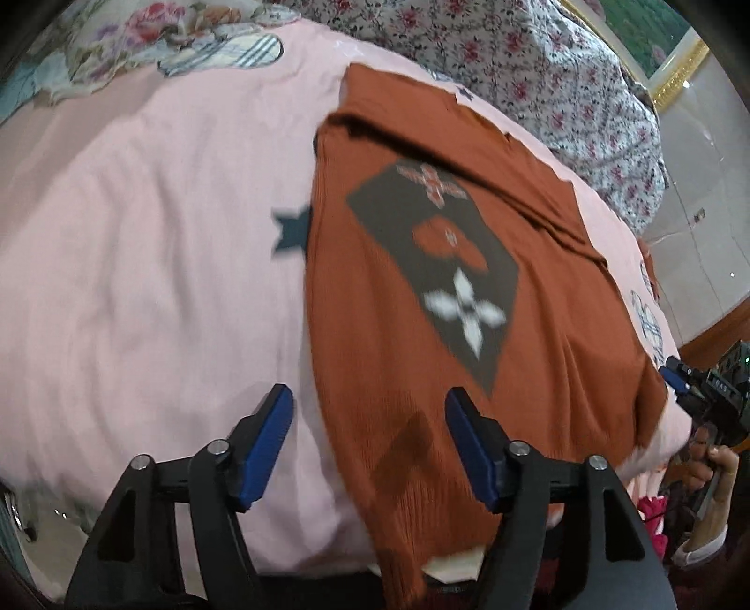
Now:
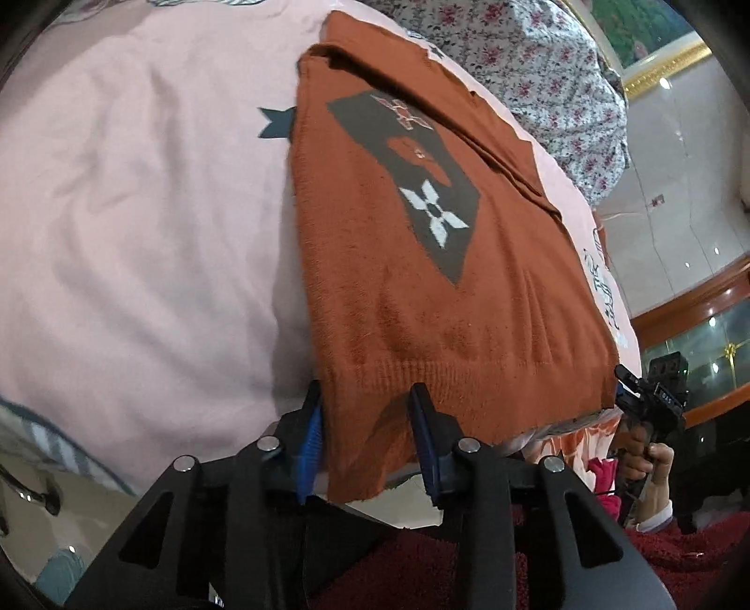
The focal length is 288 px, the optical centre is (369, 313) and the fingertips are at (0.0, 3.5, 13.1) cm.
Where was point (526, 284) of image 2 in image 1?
[565, 362]
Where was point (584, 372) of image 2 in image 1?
[629, 437]
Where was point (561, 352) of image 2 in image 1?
[600, 425]
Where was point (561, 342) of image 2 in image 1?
[603, 414]
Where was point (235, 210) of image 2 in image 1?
[249, 353]
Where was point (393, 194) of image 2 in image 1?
[421, 308]
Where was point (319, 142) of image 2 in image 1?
[337, 252]
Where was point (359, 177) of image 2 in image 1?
[383, 295]
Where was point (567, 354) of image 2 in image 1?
[609, 425]
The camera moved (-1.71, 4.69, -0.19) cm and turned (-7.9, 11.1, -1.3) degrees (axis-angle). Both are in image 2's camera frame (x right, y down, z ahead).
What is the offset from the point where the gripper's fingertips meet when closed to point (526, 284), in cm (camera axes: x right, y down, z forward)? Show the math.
Same point in image 1: (565, 362)
Lens distortion: too large to triangulate
Depth by eye ~ 23.3 cm
Right of the camera ~ 14.2 cm
Down from the camera ~ -2.6 cm
Offset = (right, down, depth) - fingertips = (14.2, -2.6, 23.3) - (0.0, 3.5, 13.1) = (14.2, -6.1, 10.2) cm
Is that point where the fingertips would close? no
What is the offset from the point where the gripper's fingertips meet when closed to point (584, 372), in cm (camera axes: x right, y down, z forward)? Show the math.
Same point in image 1: (629, 437)
Lens distortion: too large to triangulate
Depth by eye ~ 23.8 cm
Right of the camera ~ 22.8 cm
Down from the camera ~ 6.3 cm
Offset = (right, down, depth) - fingertips = (22.8, 6.3, 23.8) - (0.0, 3.5, 13.1) = (22.8, 2.8, 10.7) cm
Is that point where the fingertips would close? no
